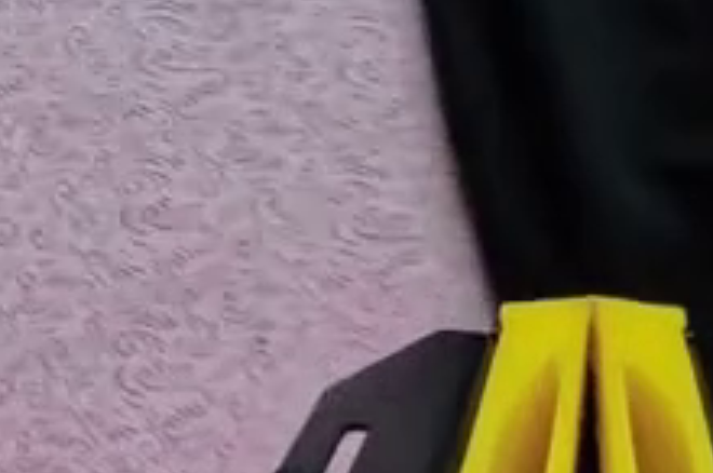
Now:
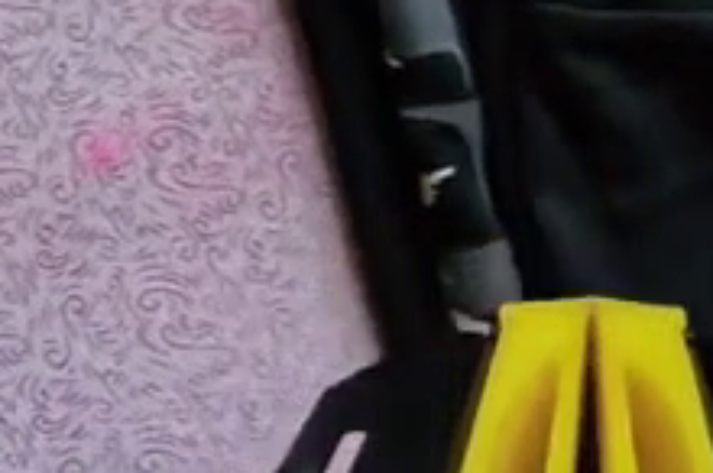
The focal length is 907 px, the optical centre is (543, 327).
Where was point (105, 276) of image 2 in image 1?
out of view
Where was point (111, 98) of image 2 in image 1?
out of view
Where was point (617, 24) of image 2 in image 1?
out of view
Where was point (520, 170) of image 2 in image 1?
out of view
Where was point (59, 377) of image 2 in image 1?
out of view
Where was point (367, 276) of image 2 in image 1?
out of view
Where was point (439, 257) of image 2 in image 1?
out of view
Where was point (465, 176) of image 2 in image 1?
out of view
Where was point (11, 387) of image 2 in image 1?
out of view
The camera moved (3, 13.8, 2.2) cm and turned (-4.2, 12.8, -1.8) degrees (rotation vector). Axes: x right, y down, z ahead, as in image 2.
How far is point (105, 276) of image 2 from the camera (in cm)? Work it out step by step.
Same point in image 1: out of view, so can't triangulate
Estimated depth ≈ 18.6 cm
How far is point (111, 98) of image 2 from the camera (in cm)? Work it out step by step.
Same point in image 1: out of view, so can't triangulate
Estimated depth ≈ 18.3 cm
